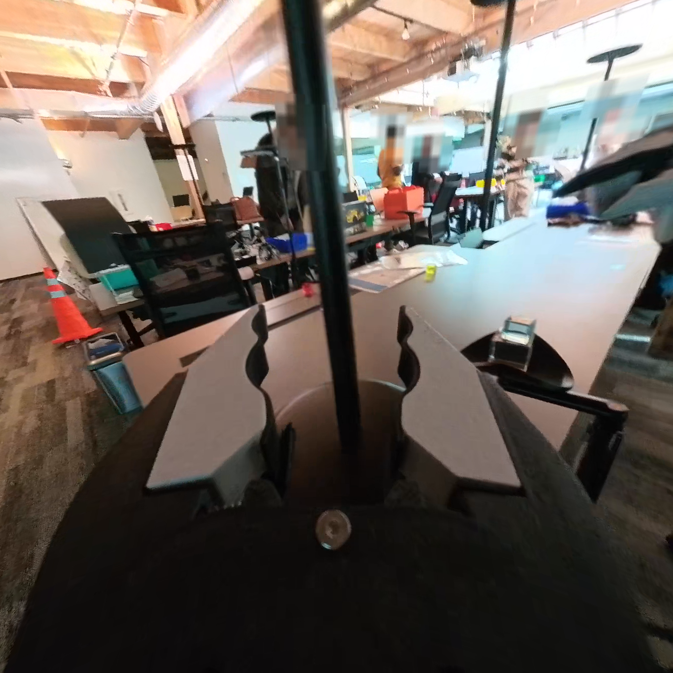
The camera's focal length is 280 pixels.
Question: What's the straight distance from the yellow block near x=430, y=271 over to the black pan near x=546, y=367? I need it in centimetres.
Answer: 66.3

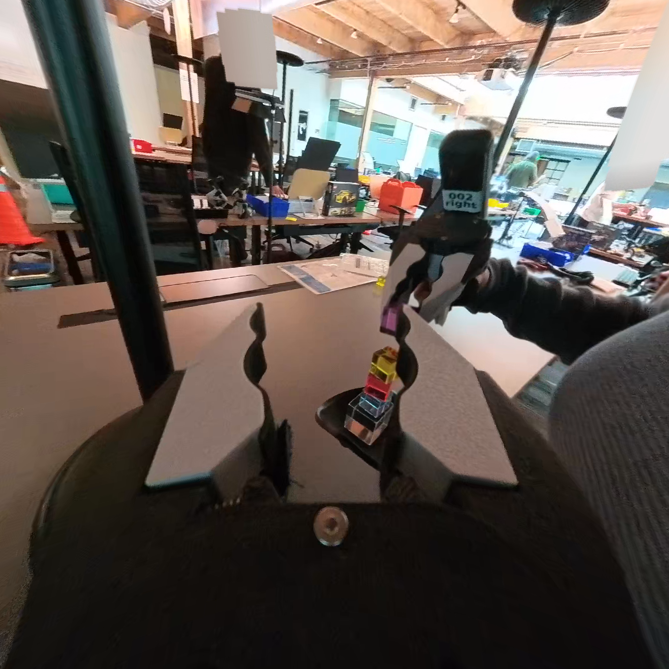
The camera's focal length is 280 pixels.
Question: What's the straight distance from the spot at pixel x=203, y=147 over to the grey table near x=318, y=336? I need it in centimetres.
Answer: 240.2

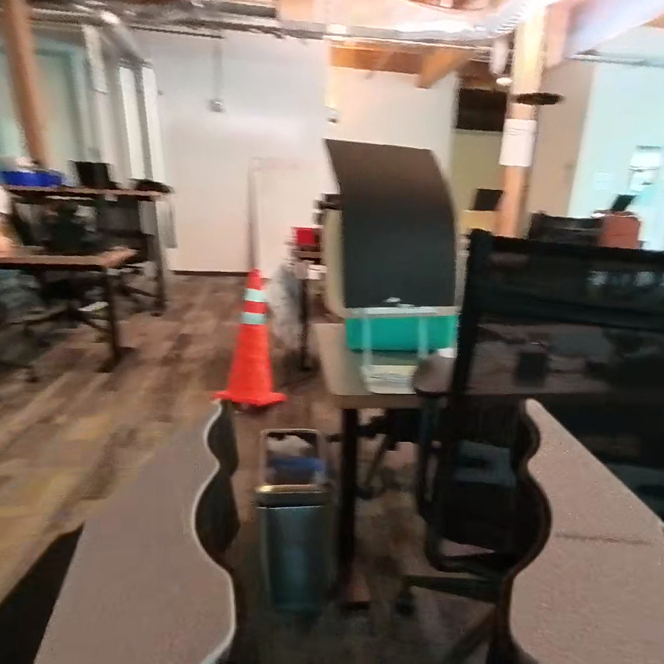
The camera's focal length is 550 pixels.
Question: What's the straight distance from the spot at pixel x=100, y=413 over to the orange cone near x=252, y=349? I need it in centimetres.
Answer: 85.5

